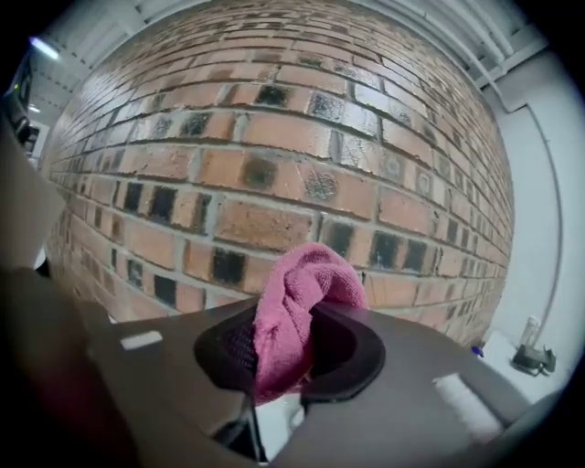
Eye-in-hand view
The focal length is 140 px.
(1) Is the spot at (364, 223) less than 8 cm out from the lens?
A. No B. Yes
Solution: A
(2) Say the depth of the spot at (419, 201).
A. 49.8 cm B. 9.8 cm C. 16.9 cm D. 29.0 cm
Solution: C
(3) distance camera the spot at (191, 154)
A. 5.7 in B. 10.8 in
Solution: A
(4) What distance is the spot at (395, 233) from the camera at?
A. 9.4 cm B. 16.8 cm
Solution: B
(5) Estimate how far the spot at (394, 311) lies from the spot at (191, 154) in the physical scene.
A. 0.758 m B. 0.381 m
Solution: B
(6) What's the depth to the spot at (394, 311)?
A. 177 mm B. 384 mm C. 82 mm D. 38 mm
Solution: A
